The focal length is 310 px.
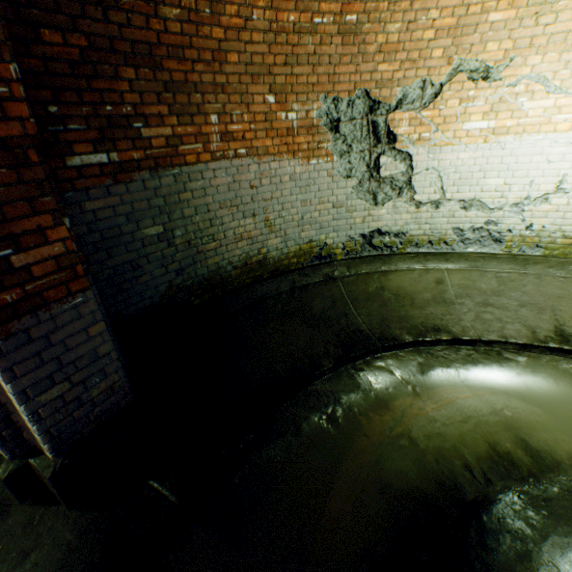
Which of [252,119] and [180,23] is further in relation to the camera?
[252,119]

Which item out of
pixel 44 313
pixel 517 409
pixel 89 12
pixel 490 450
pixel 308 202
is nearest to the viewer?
pixel 44 313

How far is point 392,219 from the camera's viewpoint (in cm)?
473

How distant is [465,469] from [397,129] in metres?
4.00

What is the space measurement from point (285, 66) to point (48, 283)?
327 cm

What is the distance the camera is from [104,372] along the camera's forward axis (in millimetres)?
2507

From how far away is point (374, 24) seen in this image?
136 inches

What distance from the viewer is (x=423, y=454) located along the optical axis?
2657 millimetres

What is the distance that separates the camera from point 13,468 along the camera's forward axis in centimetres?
227

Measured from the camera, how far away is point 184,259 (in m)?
3.68

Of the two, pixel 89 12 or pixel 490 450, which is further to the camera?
pixel 490 450

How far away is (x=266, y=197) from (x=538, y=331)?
12.7 feet

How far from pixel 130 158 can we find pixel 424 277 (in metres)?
4.22

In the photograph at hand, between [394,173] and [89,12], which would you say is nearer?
[89,12]

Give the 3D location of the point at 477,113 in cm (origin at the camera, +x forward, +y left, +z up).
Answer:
(393, -251, 225)

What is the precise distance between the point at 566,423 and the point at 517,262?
2.52m

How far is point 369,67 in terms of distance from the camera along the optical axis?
12.3 feet

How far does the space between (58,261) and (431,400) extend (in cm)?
348

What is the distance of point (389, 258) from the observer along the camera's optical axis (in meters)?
4.91

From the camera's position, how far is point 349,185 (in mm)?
4457

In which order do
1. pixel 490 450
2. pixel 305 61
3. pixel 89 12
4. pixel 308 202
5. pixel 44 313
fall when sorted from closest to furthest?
pixel 44 313 → pixel 89 12 → pixel 490 450 → pixel 305 61 → pixel 308 202

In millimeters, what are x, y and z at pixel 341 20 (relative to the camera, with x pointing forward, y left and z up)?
(3372, -624, 2935)

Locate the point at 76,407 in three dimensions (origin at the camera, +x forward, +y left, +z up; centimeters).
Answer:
(237, 156, -91)
